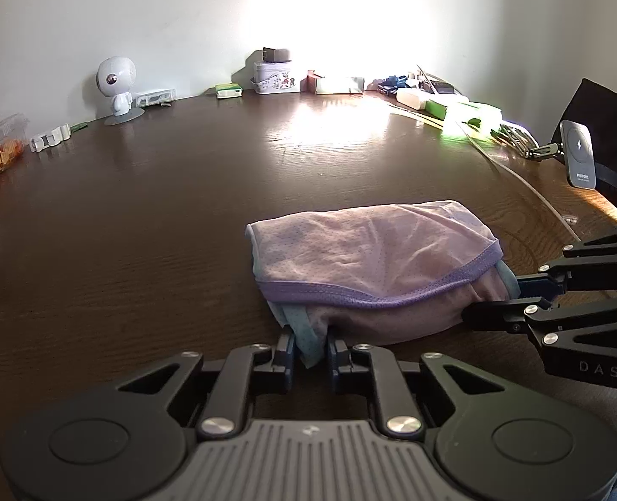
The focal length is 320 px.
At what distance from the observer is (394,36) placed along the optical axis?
624 millimetres

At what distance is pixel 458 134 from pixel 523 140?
0.423 feet

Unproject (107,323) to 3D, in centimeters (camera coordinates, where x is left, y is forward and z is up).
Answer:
(13.3, 17.6, -4.8)

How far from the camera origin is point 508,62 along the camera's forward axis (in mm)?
712

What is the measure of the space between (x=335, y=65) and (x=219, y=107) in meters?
0.307

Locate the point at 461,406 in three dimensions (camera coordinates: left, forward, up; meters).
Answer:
(-0.035, 0.061, -0.036)

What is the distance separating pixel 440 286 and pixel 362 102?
49.1 cm

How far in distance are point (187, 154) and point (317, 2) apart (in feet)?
1.595

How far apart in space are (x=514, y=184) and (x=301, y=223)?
1.016ft

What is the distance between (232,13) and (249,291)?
621mm

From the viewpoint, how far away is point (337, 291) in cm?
14.6

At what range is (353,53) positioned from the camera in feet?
2.094

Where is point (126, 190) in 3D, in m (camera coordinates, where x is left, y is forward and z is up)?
(0.198, 0.302, 0.065)

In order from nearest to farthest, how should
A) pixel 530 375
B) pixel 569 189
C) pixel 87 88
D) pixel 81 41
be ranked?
pixel 530 375 → pixel 569 189 → pixel 81 41 → pixel 87 88

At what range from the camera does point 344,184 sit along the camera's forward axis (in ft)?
1.009

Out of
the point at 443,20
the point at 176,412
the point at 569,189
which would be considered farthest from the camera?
the point at 443,20

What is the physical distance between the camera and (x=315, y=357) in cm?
14.4

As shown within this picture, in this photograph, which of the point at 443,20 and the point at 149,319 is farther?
the point at 443,20

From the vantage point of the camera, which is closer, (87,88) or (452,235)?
(452,235)

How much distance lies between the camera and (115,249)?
0.758ft

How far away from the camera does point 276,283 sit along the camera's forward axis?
6.14 inches

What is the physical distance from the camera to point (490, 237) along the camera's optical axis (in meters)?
0.182

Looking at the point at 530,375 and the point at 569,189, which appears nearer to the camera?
the point at 530,375
